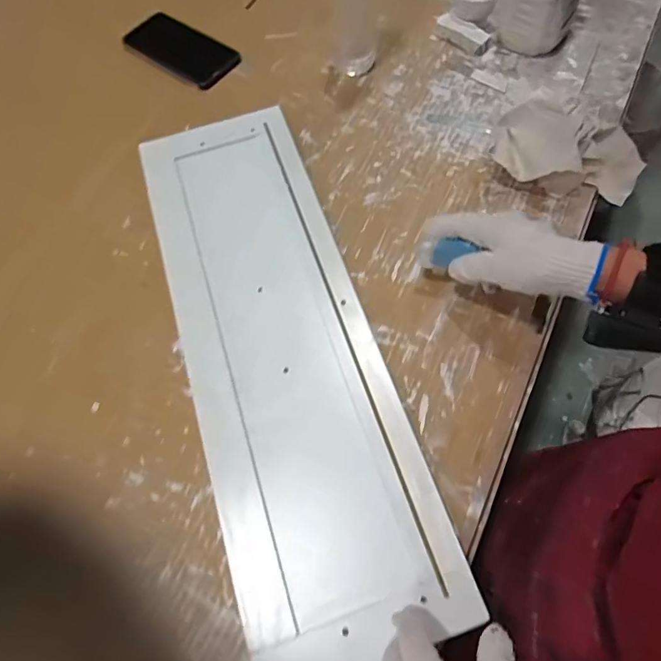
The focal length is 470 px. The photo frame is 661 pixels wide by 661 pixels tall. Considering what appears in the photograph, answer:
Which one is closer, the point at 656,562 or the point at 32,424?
the point at 656,562

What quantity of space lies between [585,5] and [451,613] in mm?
798

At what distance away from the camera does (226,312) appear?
0.485 meters

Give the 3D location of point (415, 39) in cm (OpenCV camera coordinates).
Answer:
(12.0, -40.8, 66.5)

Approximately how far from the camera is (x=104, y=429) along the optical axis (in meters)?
0.460

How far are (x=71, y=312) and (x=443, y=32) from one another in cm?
59.2

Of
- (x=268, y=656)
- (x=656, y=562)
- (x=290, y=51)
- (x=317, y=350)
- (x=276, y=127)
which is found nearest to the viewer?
(x=656, y=562)

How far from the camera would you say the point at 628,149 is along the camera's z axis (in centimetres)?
52.7

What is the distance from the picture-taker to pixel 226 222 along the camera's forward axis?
1.761 ft

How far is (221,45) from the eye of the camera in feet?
2.255

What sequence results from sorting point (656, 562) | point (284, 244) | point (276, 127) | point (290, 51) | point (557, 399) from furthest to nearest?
point (557, 399), point (290, 51), point (276, 127), point (284, 244), point (656, 562)

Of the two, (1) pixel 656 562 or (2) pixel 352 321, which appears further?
(2) pixel 352 321

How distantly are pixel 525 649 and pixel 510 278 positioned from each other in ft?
0.937

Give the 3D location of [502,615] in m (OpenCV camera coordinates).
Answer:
(0.145, 0.240, 0.388)

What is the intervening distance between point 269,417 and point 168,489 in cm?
10.7

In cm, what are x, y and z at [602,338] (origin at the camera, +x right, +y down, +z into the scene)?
(23.6, 0.7, 39.7)

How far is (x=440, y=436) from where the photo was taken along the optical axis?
16.64 inches

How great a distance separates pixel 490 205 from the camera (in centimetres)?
52.5

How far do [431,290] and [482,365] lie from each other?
0.308 ft

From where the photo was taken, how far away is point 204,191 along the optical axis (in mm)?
559

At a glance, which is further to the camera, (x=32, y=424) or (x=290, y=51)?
(x=290, y=51)

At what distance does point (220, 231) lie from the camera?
0.534m

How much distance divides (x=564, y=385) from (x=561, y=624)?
1.048 metres
